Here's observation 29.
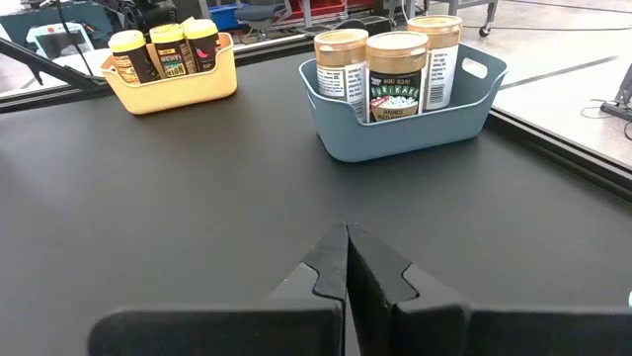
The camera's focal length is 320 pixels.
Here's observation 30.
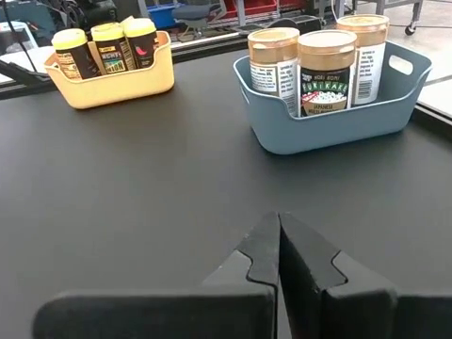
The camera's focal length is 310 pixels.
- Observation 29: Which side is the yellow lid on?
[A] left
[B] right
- A
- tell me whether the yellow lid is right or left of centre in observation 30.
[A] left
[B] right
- A
